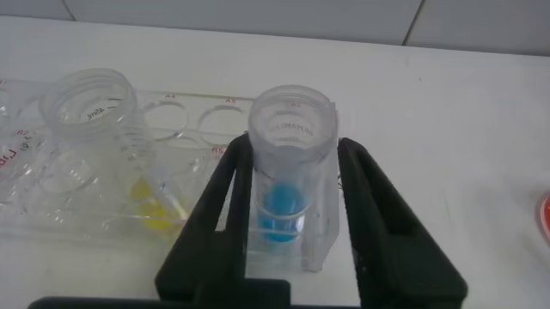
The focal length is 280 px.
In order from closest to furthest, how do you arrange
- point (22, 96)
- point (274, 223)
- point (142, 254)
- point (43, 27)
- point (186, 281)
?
point (186, 281), point (274, 223), point (142, 254), point (22, 96), point (43, 27)

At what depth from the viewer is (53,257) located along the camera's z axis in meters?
0.186

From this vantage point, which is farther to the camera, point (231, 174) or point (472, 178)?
point (472, 178)

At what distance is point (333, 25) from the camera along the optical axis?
12.33 inches

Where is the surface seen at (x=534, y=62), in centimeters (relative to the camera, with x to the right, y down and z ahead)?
(29.2, -10.7, 30.9)

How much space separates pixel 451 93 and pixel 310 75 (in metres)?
0.143

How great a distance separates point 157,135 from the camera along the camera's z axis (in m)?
0.241

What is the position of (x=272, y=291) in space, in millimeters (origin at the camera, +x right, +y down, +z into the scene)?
(0, 30, 63)

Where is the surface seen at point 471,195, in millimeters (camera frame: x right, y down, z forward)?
(154, 29, 214)

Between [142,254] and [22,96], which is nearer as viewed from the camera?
[142,254]

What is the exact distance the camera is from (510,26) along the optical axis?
0.292 m

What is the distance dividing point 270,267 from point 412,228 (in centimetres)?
12.5

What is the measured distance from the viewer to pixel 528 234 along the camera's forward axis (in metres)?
0.197

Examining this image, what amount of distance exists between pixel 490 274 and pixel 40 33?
19.67 inches

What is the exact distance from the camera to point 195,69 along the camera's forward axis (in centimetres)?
29.5

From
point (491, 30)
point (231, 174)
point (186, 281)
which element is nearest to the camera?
point (186, 281)

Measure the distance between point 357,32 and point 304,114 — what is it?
24.9 cm

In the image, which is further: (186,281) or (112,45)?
(112,45)

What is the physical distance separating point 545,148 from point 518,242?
106 mm

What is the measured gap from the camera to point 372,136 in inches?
9.66

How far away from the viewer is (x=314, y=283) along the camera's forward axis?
0.178 meters

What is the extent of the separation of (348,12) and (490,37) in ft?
0.524

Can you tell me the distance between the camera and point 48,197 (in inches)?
8.09
